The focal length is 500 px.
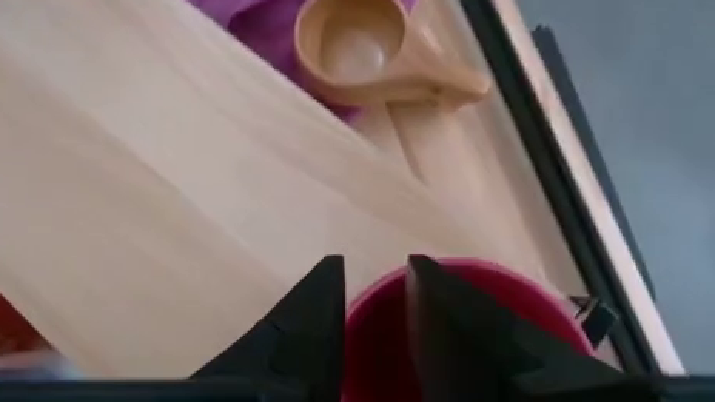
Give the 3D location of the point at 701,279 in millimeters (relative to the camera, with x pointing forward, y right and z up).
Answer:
(1235, 825, -188)

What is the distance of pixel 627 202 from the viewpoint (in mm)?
1272

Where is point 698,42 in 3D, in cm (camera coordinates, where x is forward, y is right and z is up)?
(134.7, 90.2, 42.1)

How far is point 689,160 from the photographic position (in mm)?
1289

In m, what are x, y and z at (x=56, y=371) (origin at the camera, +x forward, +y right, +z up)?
(0.388, -0.240, -0.136)

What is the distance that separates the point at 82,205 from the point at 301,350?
0.259 m

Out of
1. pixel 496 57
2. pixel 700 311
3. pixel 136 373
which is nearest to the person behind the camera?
pixel 136 373

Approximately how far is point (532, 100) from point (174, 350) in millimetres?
329

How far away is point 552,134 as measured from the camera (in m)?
0.409

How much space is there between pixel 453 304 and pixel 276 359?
32mm

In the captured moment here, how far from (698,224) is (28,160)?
4.663 ft

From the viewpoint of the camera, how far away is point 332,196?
0.898ft

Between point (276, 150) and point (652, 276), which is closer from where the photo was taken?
point (276, 150)

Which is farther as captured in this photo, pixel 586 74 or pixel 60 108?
pixel 586 74

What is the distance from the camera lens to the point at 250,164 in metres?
0.278

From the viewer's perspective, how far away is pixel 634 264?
41.3 centimetres

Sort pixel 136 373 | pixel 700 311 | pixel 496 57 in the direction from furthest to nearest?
pixel 700 311, pixel 496 57, pixel 136 373

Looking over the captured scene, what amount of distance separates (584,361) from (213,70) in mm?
268

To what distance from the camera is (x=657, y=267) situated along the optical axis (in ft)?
4.075

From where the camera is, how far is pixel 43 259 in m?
0.271

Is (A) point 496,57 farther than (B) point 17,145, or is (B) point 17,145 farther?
(A) point 496,57

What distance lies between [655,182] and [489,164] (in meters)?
1.066

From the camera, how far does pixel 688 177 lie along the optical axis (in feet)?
4.203
